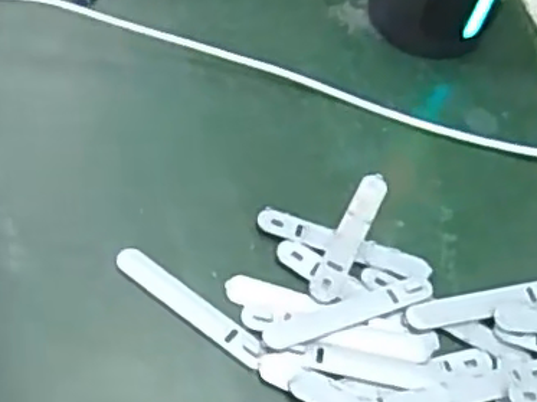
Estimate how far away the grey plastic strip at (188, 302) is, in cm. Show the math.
Edges: (117, 254), (259, 360)
Physical size ≈ 9.0 cm
Size in the image = sqrt((259 - 117)^2 + (360 - 254)^2) = 177 px
Focal length ≈ 810 px
Distance from the camera = focal length * physical size / size in the image = 810 * 9.0 / 177 = 41.2 cm
